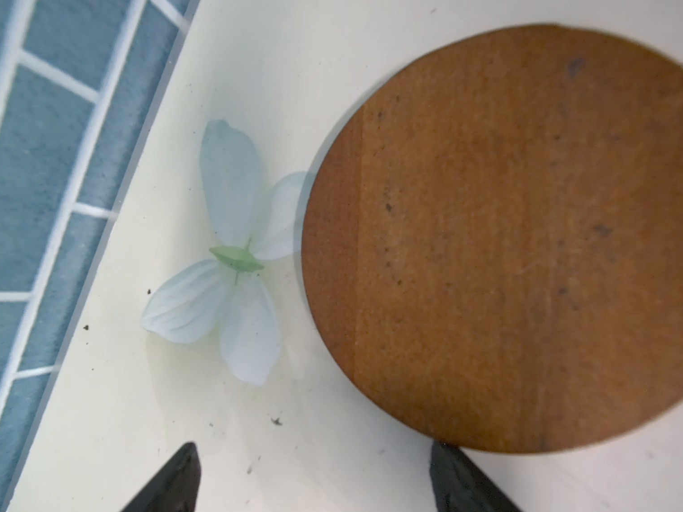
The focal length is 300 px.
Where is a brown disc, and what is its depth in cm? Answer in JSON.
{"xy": [527, 234], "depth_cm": 8.4}
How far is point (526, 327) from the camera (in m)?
0.08
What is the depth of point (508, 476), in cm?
8.9
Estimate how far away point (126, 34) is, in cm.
17.2
